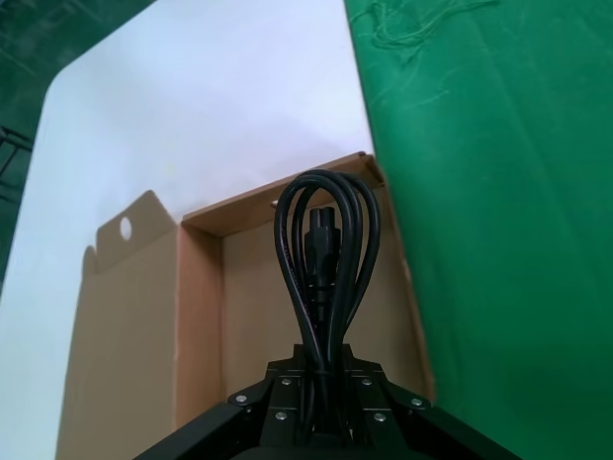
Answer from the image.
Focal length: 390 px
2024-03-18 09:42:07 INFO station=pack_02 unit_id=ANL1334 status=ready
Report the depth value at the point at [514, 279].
approx. 24.1 cm
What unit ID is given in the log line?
ANL1334
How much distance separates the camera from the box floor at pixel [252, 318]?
approx. 30.9 cm
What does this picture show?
A black gripper holds a bundled black cable over an open cardboard box on a white table, with green fabric to the right.
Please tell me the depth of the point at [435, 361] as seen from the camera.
approx. 24.6 cm
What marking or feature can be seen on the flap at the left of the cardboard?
The flap has a small round hole in it.
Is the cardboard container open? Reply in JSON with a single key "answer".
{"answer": "yes"}
